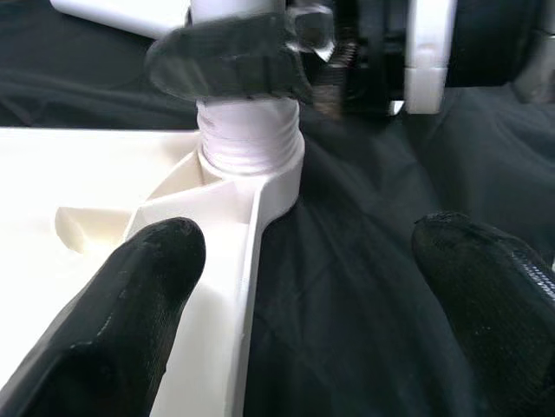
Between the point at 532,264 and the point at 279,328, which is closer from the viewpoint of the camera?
the point at 532,264

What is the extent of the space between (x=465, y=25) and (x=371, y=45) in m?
0.024

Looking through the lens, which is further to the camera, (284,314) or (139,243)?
(284,314)

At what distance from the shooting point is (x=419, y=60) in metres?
0.100

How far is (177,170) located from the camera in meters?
0.214

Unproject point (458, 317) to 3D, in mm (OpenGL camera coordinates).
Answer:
(39, -24, -78)

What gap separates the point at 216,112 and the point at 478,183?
0.208 m

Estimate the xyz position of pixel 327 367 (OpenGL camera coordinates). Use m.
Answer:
(0.023, -0.081, -0.181)

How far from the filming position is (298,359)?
0.183m

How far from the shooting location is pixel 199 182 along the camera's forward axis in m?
0.223

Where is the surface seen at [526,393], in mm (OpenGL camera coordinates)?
(41, -31, -59)

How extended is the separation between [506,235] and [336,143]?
0.230m

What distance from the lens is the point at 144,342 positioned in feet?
0.209

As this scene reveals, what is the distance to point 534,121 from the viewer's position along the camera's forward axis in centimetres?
32.2

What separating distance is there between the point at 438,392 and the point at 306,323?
73mm

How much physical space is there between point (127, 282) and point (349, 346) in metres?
0.151

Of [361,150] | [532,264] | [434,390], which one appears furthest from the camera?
[361,150]

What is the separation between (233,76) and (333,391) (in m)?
0.151

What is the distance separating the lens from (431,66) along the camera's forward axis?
100 mm

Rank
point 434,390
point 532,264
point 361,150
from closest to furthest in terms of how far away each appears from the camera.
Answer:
point 532,264
point 434,390
point 361,150

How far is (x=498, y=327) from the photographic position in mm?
66

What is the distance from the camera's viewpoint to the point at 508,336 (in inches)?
2.49
